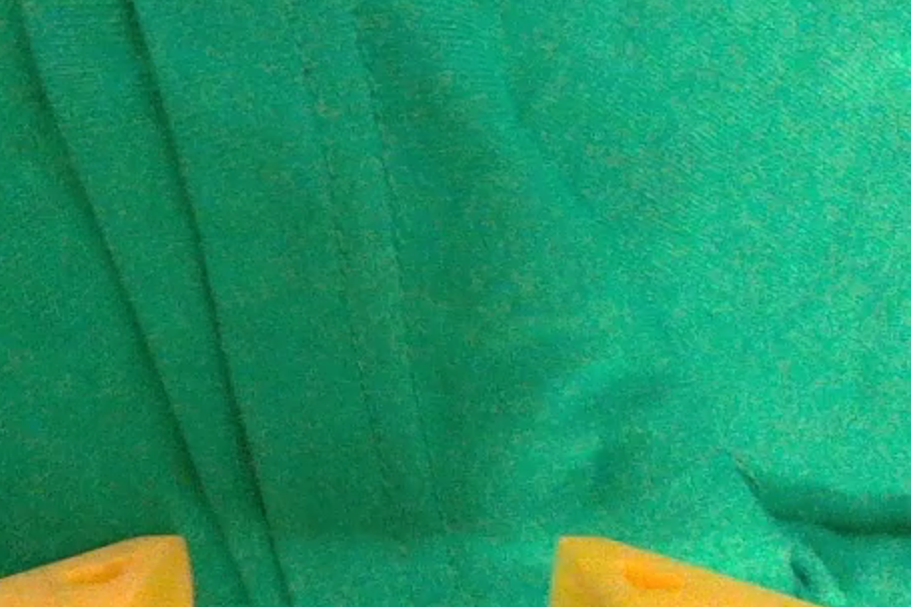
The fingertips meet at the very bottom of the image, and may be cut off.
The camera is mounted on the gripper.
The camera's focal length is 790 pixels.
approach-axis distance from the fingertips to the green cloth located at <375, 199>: 0.020 meters
